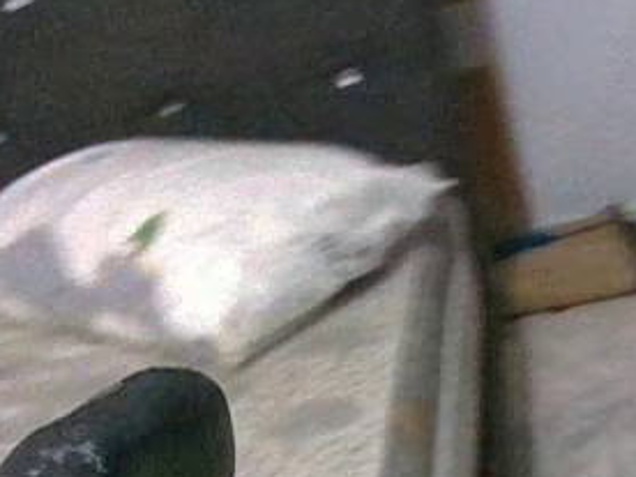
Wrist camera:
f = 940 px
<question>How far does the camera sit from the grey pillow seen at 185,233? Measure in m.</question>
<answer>1.037 m</answer>
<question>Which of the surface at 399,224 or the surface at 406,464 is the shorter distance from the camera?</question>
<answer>the surface at 406,464</answer>
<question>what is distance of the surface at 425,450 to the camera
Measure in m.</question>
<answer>0.799 m</answer>
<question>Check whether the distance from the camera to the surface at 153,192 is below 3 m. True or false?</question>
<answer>true</answer>
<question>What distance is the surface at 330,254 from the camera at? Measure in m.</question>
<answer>1.034 m</answer>
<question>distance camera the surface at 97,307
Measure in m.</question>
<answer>1.144 m</answer>
